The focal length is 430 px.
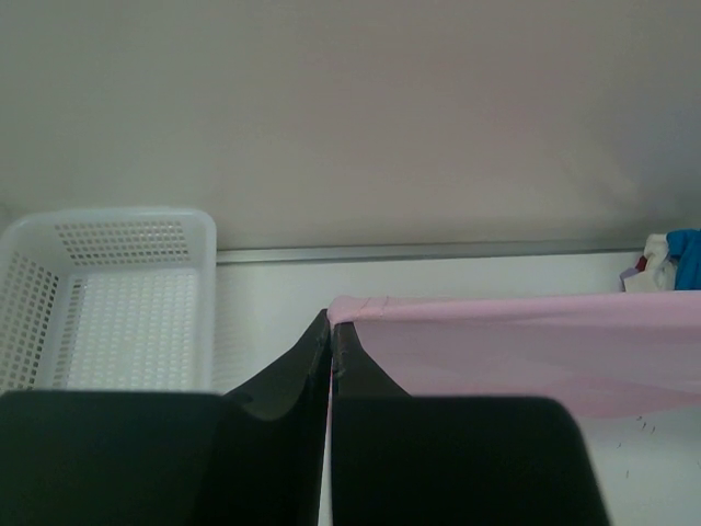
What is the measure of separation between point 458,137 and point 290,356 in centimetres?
49.9

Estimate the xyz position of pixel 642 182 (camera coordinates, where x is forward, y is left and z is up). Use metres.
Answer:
(0.674, -0.462, 0.134)

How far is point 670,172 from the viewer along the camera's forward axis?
0.660m

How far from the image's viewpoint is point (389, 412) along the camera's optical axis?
0.033m

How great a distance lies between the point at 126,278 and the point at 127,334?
0.090m

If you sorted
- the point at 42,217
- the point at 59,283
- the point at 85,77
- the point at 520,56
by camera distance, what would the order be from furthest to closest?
the point at 59,283
the point at 42,217
the point at 520,56
the point at 85,77

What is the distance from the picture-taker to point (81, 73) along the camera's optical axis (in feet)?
1.326

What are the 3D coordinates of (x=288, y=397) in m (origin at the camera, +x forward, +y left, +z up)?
(0.075, 0.011, -0.023)

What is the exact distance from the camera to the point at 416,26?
40.3cm

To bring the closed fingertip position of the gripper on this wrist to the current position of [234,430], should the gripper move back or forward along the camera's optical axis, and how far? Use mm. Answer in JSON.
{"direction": "back", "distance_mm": 111}

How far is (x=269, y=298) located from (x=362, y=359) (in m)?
0.574

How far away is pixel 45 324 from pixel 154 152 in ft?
0.953

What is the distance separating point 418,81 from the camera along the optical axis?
45.8 centimetres

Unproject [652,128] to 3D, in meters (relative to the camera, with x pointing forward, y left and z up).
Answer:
(0.566, -0.402, 0.184)

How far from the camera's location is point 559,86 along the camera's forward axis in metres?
0.485

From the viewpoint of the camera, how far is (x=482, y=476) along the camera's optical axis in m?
0.030

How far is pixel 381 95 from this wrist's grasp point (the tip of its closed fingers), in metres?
0.381

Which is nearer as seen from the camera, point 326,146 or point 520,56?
point 520,56

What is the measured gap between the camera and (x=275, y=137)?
0.504 m

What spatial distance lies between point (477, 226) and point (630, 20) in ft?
1.179

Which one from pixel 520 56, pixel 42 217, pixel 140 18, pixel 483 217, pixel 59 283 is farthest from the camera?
pixel 483 217

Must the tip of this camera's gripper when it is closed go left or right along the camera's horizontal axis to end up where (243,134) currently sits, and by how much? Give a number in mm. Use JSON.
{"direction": "left", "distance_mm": 117}

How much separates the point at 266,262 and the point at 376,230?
0.184 metres

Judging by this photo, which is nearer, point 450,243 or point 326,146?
point 326,146

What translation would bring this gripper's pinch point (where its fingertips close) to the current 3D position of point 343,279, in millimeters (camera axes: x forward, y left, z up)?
(541, 5, -4)

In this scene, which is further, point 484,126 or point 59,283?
point 59,283

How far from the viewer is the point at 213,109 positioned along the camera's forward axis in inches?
18.03
